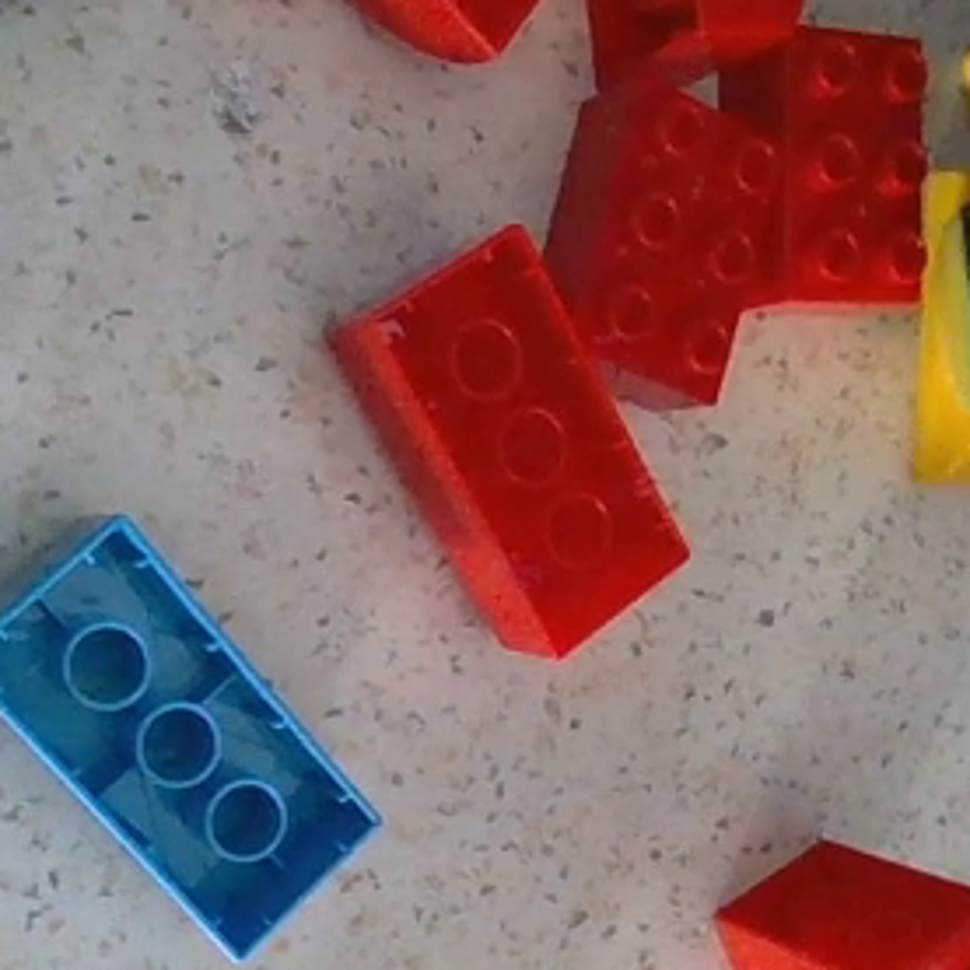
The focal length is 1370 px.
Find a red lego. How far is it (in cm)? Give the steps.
Location: (474, 376)
Edge pixels: (423, 279), (614, 618)
Size in the image = √((614 - 423)² + (618 - 279)²) = 389 px
Physical size ≈ 6.3 cm
Depth = focal length · physical size / size in the image = 1370 · 6.3 / 389 = 22.2 cm
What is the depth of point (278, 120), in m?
0.22
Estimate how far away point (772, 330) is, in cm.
26.4
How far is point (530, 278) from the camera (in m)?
0.22
